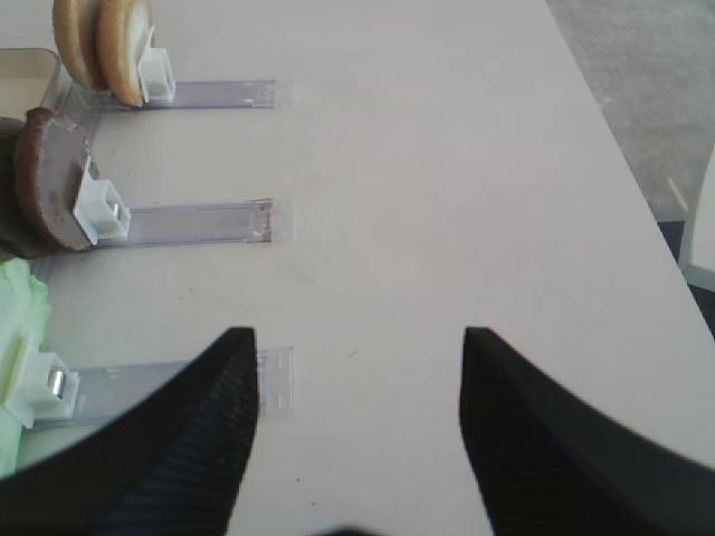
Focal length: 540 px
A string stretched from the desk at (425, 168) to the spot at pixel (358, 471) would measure 23 centimeters.
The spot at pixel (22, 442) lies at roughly 27 centimeters from the camera.
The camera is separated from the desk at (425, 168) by 41 centimeters.
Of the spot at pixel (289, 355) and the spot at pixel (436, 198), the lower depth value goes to the spot at pixel (289, 355).
